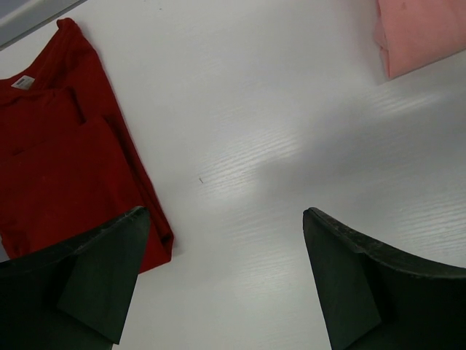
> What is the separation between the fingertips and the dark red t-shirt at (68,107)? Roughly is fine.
roughly 0.28 m
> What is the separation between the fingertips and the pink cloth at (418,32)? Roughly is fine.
roughly 0.21 m
